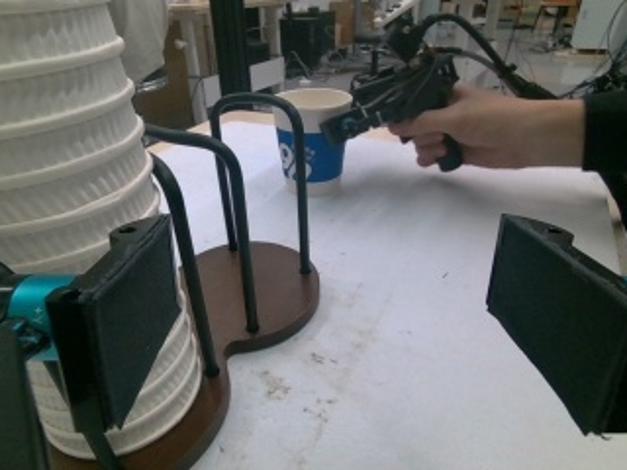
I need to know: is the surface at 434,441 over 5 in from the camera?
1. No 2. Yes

2

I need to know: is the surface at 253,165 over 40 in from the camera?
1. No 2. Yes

1

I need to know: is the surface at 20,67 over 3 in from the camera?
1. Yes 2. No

1

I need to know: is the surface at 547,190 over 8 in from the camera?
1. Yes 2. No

1

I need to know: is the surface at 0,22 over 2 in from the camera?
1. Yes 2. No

1

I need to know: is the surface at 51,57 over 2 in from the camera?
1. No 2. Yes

2

